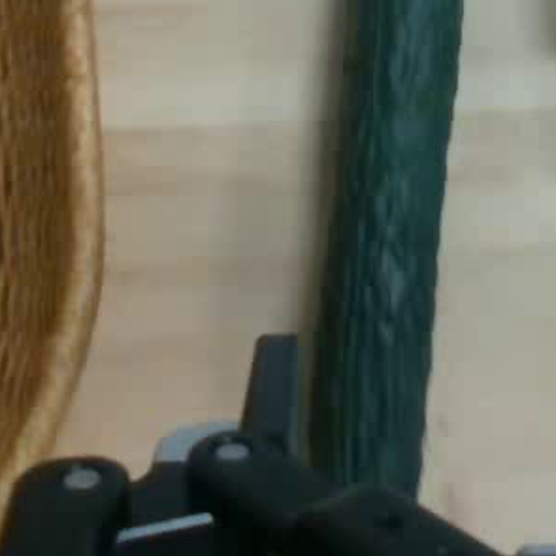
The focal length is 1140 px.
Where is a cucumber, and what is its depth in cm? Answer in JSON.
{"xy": [406, 16], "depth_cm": 36.1}
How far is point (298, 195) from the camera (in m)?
0.381
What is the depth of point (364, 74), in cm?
36.0
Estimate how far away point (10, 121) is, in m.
0.378
